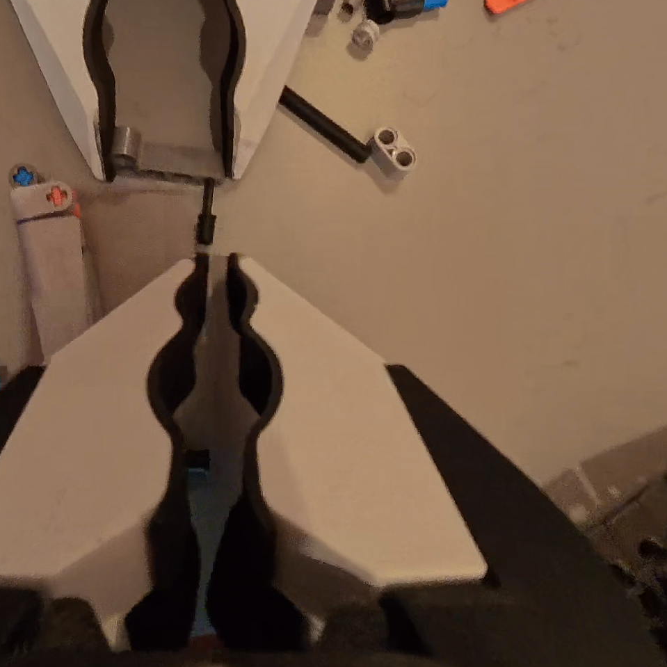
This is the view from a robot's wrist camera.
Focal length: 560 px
Query: Work out how far pixel (396,588) is from the camera's viewpoint. Give it in cm. Just the number.
Result: 6.7
Query: Between pixel (267,649) and pixel (526,64), which is nearer the lens?
Result: pixel (267,649)
Query: What is the distance between the camera and pixel (453,653) in cm? Just the number.
Result: 6.2
Query: Please tell me the depth of pixel (129,129) as seen from the camera. Give it in cm. Just the number.
Result: 14.1
